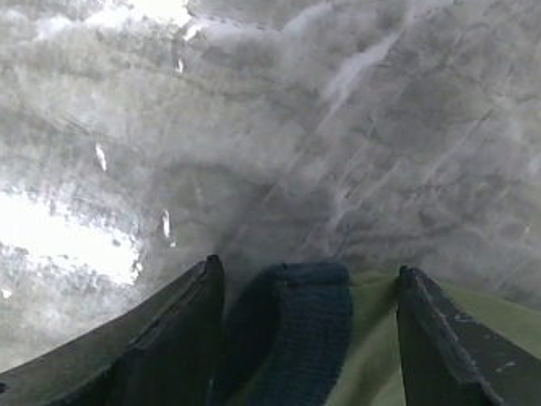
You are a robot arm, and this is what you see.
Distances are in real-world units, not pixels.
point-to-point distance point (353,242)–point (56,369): 84 mm
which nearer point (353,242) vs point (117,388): Point (117,388)
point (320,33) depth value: 141 mm
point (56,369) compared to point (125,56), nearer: Point (56,369)
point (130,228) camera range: 152 mm
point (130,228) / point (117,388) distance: 72 mm
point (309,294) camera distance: 153 mm
